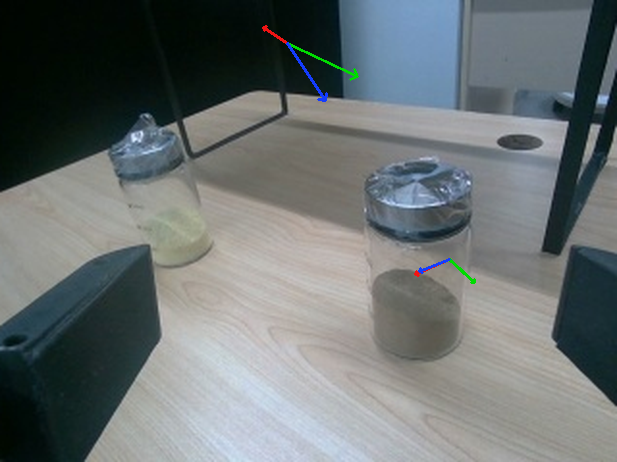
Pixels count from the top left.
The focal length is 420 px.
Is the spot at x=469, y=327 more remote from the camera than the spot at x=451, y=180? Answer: Yep.
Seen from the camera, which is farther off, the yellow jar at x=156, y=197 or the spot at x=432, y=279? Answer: In terms of distance to the camera, between the yellow jar at x=156, y=197 and the spot at x=432, y=279 the larger belongs to the yellow jar at x=156, y=197.
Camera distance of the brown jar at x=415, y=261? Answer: The camera is separated from the brown jar at x=415, y=261 by 22.5 cm.
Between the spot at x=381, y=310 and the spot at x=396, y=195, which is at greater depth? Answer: Of the spot at x=381, y=310 and the spot at x=396, y=195, the one with the larger depth is the spot at x=381, y=310.
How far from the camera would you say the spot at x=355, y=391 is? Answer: In camera coordinates, the spot at x=355, y=391 has a depth of 26.2 cm.
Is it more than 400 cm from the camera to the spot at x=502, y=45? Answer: Nope.
